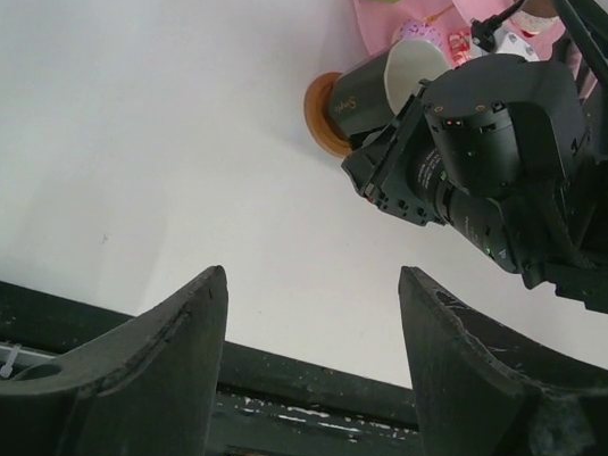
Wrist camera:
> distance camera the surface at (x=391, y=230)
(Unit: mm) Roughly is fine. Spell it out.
Five hundred thirty-one millimetres.
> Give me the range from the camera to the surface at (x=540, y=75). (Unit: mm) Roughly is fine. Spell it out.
Two hundred eighteen millimetres.
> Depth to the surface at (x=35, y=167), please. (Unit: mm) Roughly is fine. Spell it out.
Three hundred fifty-five millimetres.
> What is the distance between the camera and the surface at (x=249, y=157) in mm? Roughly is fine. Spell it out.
Four hundred forty-seven millimetres.
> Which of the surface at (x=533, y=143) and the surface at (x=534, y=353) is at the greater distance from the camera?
The surface at (x=533, y=143).
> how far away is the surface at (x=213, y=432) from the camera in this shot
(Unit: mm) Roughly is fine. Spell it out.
Four hundred seven millimetres.
